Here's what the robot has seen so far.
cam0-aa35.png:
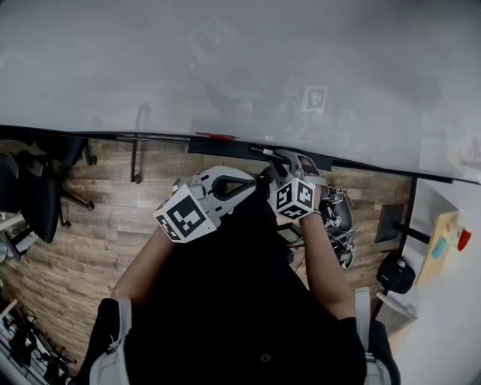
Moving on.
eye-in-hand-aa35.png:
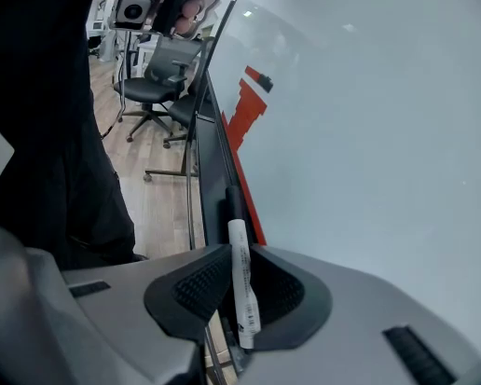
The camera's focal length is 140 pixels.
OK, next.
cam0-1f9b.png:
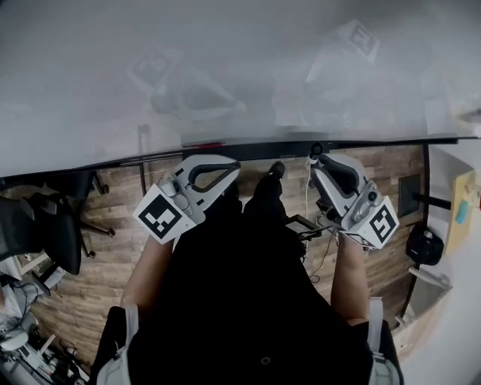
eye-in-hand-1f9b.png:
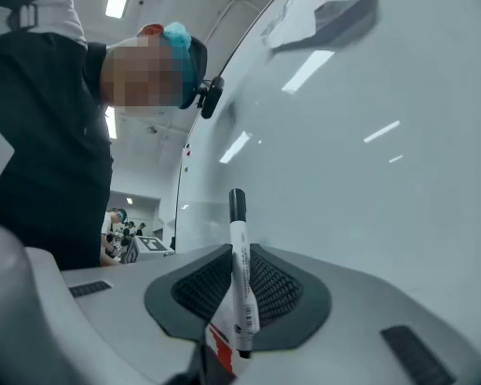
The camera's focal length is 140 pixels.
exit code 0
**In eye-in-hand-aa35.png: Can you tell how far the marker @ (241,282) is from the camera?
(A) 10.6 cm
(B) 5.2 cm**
(A)

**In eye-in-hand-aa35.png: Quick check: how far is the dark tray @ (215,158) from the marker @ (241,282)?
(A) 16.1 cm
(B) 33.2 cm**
(A)

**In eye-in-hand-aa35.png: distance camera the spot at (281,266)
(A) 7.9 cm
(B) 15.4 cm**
(A)

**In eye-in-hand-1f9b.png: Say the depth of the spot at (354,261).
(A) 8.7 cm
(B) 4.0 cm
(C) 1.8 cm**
(A)

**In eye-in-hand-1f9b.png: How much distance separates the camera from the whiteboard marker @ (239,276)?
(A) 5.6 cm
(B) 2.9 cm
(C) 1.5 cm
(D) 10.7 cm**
(D)

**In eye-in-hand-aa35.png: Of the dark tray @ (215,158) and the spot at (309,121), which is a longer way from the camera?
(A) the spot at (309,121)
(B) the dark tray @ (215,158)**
(B)

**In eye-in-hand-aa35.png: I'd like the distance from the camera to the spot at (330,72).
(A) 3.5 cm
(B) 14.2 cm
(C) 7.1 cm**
(C)

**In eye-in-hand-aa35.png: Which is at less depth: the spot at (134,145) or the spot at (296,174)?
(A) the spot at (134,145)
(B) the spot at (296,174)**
(B)

